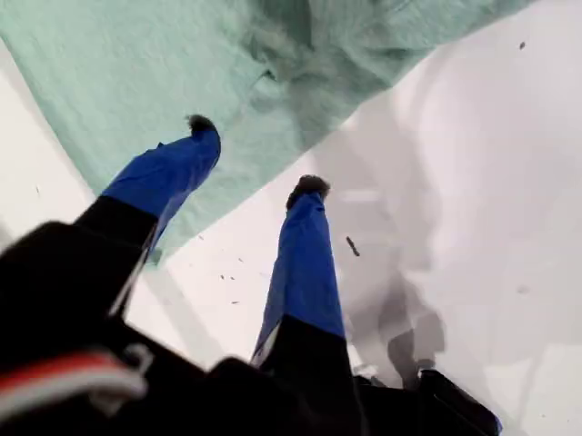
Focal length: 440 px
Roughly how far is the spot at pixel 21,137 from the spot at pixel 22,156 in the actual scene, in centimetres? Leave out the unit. 1.9
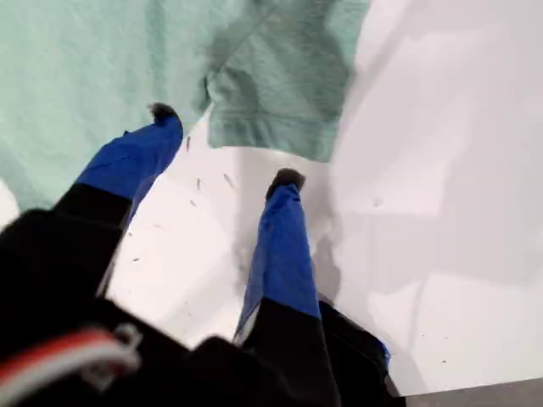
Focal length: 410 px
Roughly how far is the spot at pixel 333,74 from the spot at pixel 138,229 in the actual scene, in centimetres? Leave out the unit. 20.6
